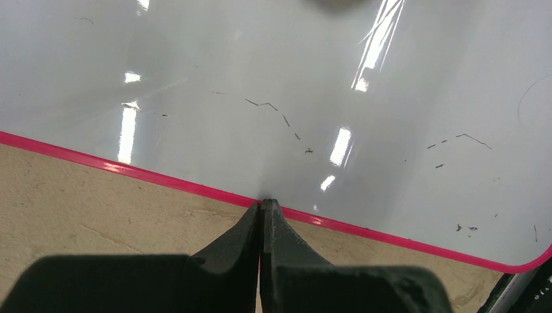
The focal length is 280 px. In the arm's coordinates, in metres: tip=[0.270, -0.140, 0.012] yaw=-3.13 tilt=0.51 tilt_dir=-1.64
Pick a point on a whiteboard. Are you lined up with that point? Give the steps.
Whiteboard: pixel (361, 111)
Where the gripper would land: (265, 200)
Gap right in the image ≈ 0.049 m
Gap up in the image ≈ 0.048 m
Image right, in the arm's axes = (cos(yaw), sin(yaw)) = (cos(-3.13), sin(-3.13)) = (-1.000, -0.012)
Image up, in the arm's axes = (-sin(yaw), cos(yaw)) = (0.012, -1.000)
Move = gap right × image right + gap up × image up = 0.049 × (-1.000, -0.012) + 0.048 × (0.012, -1.000) = (-0.048, -0.049) m
Target = tip + move = (0.270, -0.140) + (-0.048, -0.049) = (0.222, -0.189) m
Length of the move = √((-0.048)² + (-0.049)²) = 0.069 m
Lined up (within 0.02 m)? 0.069 ≥ 0.02, so no
